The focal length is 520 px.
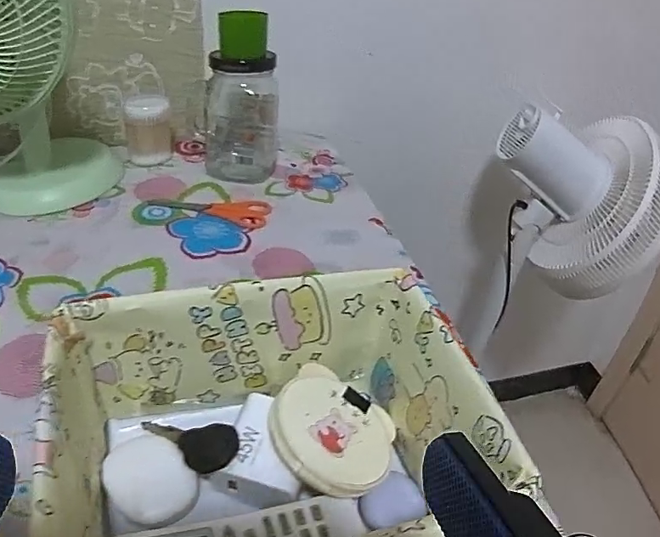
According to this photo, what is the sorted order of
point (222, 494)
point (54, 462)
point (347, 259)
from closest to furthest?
point (54, 462), point (222, 494), point (347, 259)

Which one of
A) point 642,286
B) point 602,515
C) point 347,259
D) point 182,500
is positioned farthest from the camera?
point 642,286

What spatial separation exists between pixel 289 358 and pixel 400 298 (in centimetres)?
7.2

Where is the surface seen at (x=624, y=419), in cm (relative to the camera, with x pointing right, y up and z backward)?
(82.0, -38.3, -121.6)

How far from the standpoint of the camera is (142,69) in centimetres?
59.9

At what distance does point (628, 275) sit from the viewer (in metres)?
0.62

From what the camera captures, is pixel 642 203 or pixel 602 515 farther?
pixel 602 515

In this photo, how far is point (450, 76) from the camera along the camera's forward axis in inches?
28.65

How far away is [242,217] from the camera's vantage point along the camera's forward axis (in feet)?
1.68

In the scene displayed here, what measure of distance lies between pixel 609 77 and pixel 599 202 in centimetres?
30.9

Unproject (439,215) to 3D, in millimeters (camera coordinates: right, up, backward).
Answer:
(188, 89, -872)

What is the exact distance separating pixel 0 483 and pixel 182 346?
7.03 inches

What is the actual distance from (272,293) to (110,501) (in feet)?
0.46

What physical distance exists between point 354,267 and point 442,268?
51.3cm

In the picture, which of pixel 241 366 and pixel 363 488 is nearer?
pixel 363 488

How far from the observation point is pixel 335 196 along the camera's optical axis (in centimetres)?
56.9

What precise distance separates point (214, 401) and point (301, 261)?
0.630 ft

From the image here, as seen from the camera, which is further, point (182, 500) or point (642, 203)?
point (642, 203)

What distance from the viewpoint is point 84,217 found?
1.595ft

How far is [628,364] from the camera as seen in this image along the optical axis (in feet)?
3.95

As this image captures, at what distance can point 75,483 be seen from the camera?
188 mm

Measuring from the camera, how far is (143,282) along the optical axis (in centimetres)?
41.4

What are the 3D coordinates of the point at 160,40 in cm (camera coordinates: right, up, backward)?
(-19.9, 28.9, -58.6)
